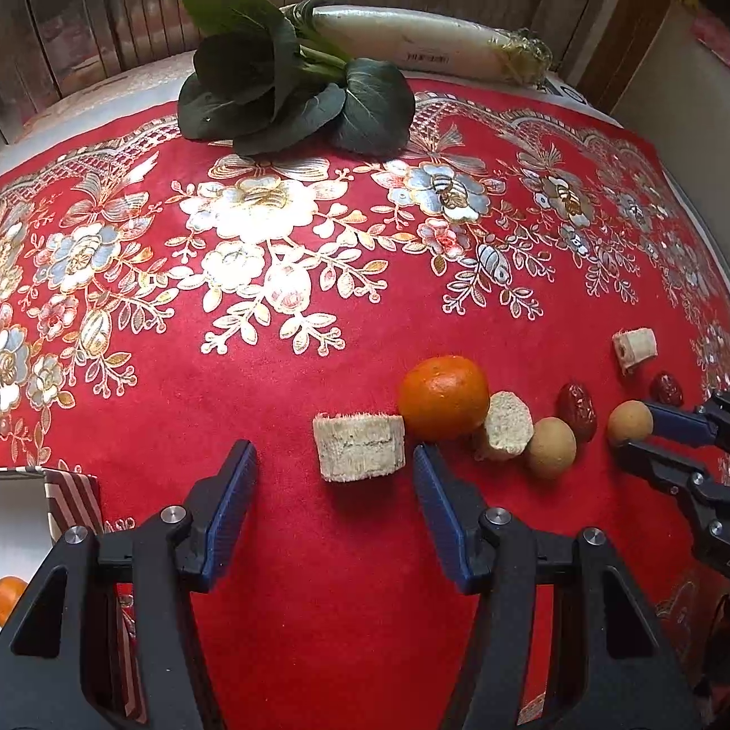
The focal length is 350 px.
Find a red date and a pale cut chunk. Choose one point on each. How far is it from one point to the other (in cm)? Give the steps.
Red date: at (576, 409), depth ≈ 12.6 cm
Pale cut chunk: at (357, 446), depth ≈ 10.4 cm
Offset across the image ≈ 10.1 cm
Depth offset = 12.6 − 10.4 = 2.2 cm
Total distance = √(offset across the image² + depth offset²) = √(10.1² + 2.2²) = 10.3 cm
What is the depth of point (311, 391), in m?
0.136
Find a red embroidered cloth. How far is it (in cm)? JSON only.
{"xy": [338, 561], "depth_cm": 11.5}
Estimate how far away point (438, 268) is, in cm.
15.8
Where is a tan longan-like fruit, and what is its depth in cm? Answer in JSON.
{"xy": [552, 449], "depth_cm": 11.5}
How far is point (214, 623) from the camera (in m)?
0.103
